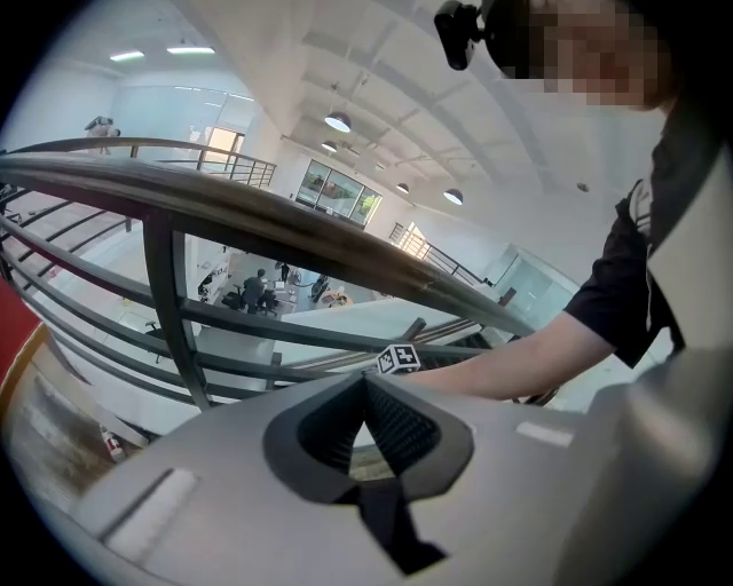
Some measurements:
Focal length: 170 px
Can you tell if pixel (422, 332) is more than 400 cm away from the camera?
Nope.
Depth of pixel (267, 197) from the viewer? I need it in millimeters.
182 mm.
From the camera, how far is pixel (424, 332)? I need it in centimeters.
292.3 cm.
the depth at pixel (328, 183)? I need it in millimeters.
6406 mm.
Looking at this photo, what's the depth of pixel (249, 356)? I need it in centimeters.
335.3 cm.
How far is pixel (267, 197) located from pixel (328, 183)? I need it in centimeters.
775.8 cm.
